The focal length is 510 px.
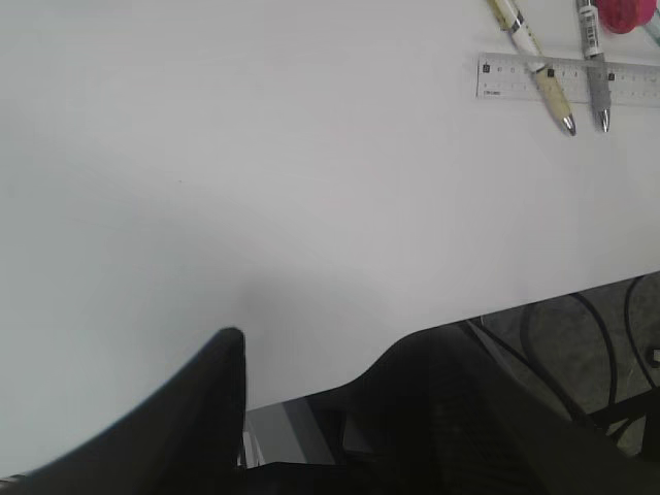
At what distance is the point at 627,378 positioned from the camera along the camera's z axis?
1.352 m

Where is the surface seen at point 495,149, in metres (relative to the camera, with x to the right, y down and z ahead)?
(0.118, -0.059, 0.366)

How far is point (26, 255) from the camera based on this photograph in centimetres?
29.1

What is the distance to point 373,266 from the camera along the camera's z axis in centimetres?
35.0

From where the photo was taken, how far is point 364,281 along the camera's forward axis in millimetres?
350

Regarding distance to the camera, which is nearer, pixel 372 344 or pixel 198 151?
pixel 198 151

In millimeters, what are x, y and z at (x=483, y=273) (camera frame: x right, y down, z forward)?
(112, 31, 376)

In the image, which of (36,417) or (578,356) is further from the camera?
(578,356)

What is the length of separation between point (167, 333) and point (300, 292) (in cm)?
8.7

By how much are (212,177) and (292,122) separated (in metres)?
0.061

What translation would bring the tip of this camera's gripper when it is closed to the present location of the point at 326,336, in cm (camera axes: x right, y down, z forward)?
(-0.5, 4.0, 22.7)

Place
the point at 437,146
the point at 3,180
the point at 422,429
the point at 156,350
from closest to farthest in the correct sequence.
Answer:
the point at 3,180 → the point at 156,350 → the point at 437,146 → the point at 422,429

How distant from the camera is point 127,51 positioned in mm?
294

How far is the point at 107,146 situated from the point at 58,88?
4.0 cm

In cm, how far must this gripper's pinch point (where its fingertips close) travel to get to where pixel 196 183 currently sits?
21.8

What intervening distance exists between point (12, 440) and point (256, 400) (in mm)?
143

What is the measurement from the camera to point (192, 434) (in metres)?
0.080

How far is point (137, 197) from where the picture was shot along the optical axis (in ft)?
0.996

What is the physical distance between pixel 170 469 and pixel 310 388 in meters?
0.290

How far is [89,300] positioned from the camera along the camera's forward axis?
0.302 meters

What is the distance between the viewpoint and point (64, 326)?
30.0 centimetres

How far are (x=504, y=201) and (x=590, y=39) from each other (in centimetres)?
13.3

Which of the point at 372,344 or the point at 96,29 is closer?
the point at 96,29

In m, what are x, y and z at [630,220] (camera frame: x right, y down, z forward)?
(0.238, -0.009, 0.407)

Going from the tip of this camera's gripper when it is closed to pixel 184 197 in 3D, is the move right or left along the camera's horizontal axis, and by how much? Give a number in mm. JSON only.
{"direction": "left", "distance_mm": 92}

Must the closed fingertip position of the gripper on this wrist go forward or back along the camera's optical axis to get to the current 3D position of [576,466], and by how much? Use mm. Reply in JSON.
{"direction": "back", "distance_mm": 55}

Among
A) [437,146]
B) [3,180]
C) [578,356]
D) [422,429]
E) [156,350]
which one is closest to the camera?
[3,180]
